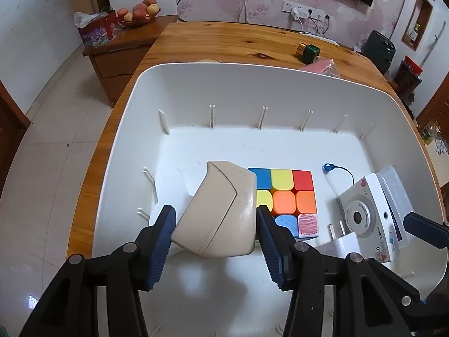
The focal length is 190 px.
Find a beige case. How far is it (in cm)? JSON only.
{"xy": [219, 199], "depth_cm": 10.6}
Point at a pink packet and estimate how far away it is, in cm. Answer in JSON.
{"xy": [319, 66], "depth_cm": 26.8}
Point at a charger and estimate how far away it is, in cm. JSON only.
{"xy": [343, 241], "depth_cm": 12.0}
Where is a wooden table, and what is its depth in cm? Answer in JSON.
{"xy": [244, 39], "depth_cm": 37.3}
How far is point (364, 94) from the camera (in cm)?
17.4
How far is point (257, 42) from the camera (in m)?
0.369
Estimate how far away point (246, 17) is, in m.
1.073
